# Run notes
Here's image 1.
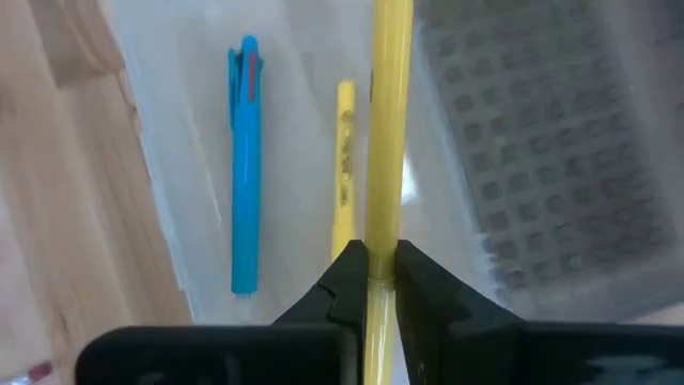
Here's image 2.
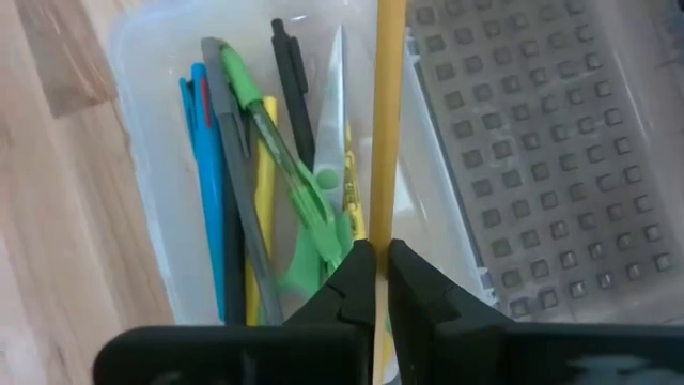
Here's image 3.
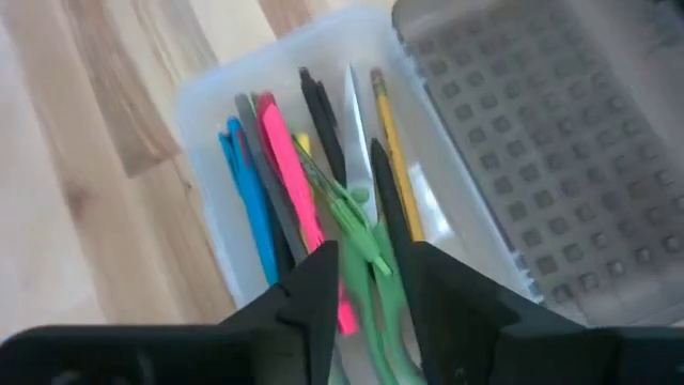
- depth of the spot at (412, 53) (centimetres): 22.8
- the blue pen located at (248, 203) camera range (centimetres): 20.2
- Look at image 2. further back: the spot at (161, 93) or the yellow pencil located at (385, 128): spot at (161, 93)
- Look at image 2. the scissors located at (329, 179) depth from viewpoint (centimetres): 17.2
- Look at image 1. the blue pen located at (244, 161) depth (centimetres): 17.8
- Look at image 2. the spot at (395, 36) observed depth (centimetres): 8.7
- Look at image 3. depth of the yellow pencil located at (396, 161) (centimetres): 20.2
